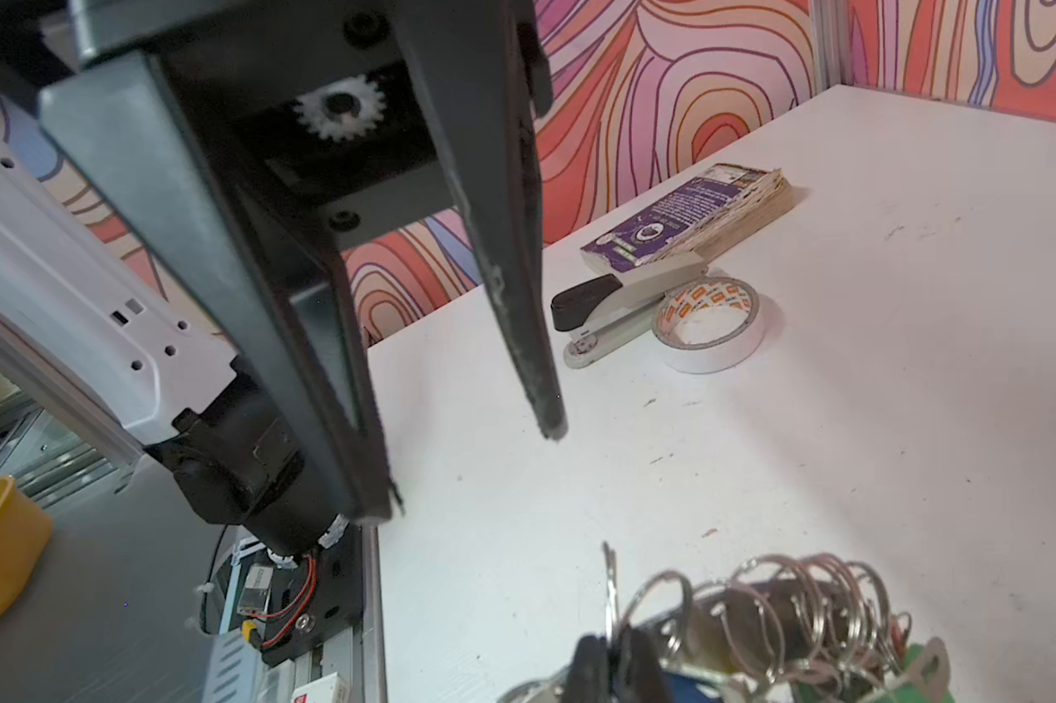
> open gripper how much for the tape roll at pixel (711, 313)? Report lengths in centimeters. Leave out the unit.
8.6
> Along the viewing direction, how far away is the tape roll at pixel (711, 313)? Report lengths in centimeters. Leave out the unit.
47.1
